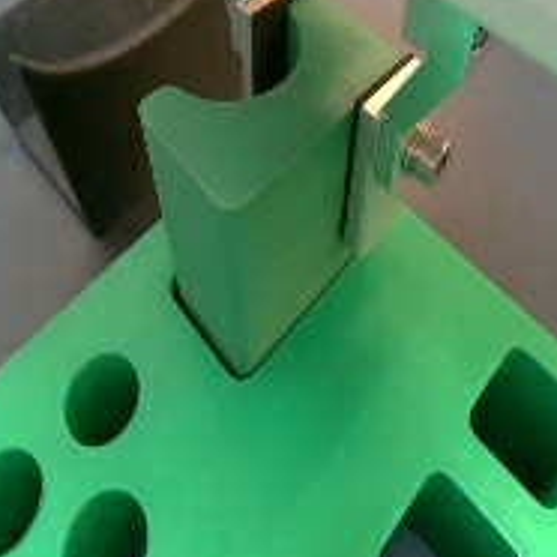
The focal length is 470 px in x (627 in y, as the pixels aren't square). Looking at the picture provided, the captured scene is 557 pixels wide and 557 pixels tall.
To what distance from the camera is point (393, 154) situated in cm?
11.0

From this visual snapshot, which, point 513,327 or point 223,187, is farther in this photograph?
point 513,327

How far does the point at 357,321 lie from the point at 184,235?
0.056 m

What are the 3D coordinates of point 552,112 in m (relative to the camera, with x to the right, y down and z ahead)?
(0.149, -0.068, 0.249)

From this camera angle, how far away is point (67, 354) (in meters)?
0.143

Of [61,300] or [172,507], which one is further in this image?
[61,300]

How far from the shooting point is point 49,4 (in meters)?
0.255

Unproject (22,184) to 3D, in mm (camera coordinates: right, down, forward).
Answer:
(-133, -37, 244)

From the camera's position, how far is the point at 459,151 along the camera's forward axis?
240mm

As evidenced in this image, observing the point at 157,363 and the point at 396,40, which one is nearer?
the point at 157,363

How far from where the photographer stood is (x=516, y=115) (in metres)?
0.249

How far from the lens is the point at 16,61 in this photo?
0.560 feet

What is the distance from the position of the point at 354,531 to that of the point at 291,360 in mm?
39

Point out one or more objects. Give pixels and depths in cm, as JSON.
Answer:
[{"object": "flat green board", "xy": [271, 528], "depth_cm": 11.9}]

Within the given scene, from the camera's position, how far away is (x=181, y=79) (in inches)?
8.75

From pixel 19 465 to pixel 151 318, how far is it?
4.8 cm

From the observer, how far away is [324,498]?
0.121 m

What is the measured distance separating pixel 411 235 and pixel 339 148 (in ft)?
0.177
